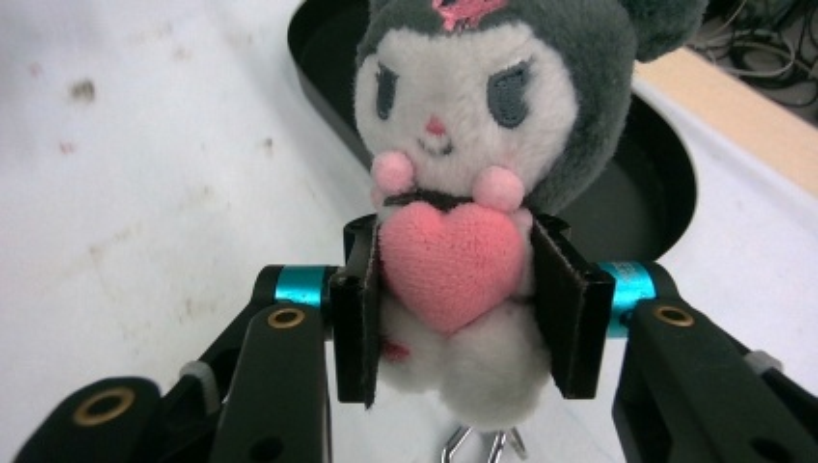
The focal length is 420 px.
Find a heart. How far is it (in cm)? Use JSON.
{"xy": [452, 253], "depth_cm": 8.4}
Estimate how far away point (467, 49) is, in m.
0.082
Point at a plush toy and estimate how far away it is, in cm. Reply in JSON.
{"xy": [492, 81], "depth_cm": 8.3}
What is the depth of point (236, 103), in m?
0.297
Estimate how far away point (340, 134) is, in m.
0.269
